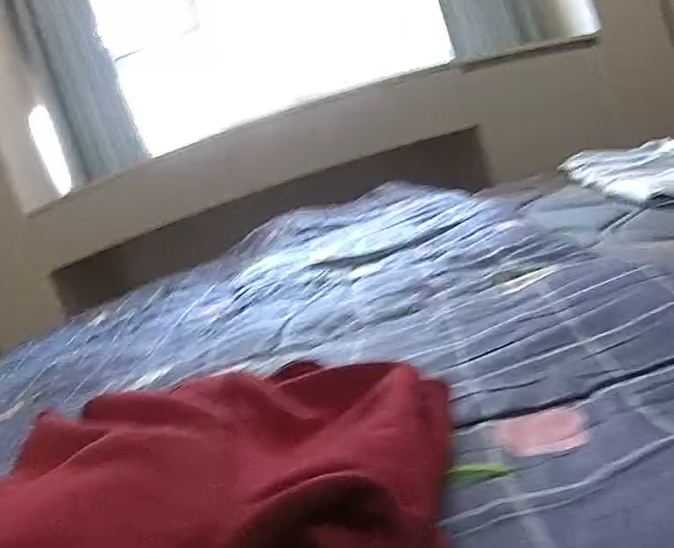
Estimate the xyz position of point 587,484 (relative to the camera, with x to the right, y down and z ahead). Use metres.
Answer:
(0.088, 0.069, 0.207)

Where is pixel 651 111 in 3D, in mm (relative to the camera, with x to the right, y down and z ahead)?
(1004, -567, 1909)

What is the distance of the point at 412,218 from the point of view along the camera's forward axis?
1.004 m

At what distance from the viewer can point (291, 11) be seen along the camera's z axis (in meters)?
2.402

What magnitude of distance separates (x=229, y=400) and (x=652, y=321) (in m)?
0.232

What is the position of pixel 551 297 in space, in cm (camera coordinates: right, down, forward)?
(14.6, 1.2, 43.1)

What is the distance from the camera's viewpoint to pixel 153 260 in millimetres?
2158

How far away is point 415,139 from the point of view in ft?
6.306

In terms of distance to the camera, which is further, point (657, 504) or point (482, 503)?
point (482, 503)

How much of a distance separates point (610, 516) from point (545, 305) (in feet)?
0.809

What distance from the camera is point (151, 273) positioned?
7.155ft

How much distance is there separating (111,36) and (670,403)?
263.7cm

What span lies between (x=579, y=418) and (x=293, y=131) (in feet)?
5.670

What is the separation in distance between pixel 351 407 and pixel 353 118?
1708 millimetres

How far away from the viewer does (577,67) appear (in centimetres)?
188.7

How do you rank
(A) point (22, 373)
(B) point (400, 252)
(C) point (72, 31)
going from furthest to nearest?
(C) point (72, 31), (A) point (22, 373), (B) point (400, 252)

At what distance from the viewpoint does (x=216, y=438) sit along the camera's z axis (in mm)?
264

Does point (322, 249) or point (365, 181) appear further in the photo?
point (365, 181)

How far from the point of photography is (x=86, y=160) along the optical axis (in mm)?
2306

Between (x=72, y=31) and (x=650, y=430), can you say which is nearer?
(x=650, y=430)

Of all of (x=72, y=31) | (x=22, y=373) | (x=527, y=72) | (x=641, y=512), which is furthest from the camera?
(x=72, y=31)

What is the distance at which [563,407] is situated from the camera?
284 millimetres

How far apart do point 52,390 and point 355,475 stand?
663mm
